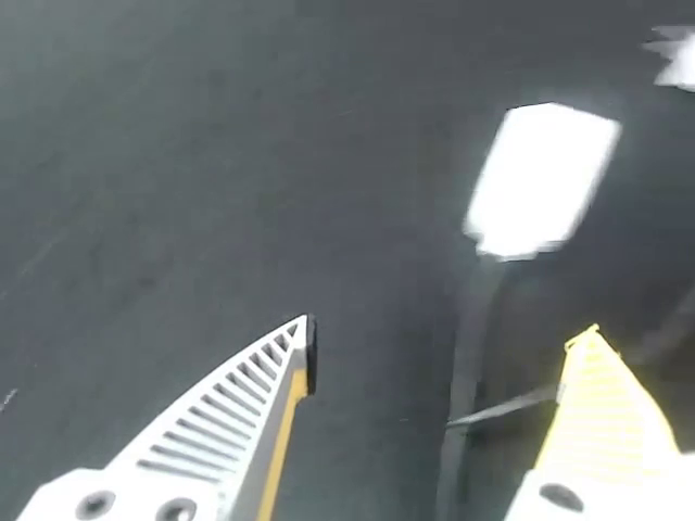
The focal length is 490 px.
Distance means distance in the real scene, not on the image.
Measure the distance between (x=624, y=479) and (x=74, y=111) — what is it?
0.26 metres

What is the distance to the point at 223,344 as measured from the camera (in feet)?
0.62

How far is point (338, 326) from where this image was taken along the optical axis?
18.8 centimetres

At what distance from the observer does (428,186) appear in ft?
0.67

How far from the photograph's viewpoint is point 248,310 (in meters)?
0.19

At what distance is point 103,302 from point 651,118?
9.37 inches

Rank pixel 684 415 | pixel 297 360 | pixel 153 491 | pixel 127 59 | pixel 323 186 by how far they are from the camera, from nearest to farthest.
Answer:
pixel 153 491 → pixel 297 360 → pixel 684 415 → pixel 323 186 → pixel 127 59

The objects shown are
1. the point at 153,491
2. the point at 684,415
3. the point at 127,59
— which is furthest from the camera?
the point at 127,59

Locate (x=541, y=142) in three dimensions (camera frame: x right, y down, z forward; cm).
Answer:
(8.5, -4.7, 20.7)

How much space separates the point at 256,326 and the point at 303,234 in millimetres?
42

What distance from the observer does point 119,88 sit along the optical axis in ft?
0.80

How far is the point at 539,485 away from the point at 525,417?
0.342 ft

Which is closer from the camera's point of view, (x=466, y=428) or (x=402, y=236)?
(x=466, y=428)

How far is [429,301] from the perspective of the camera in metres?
0.19

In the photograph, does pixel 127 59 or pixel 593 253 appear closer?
pixel 593 253

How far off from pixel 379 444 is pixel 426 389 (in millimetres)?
25

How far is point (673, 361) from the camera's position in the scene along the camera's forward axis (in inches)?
6.73

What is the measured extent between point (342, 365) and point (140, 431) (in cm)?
7.8

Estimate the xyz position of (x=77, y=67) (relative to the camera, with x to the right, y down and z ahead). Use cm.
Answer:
(-13.1, -9.5, 25.1)

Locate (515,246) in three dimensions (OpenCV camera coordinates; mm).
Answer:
(69, -3, 192)

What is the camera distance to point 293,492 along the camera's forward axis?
16.9 centimetres

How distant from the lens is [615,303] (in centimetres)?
18.0

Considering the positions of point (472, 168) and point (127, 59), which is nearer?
point (472, 168)
